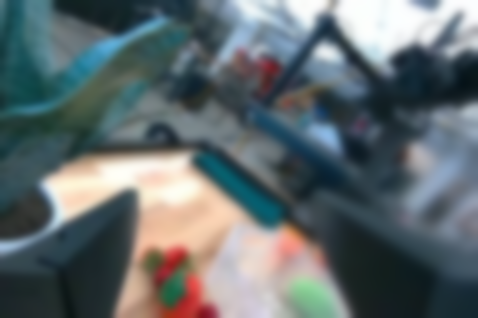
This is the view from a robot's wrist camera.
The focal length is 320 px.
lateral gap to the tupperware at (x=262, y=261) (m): right 0.094
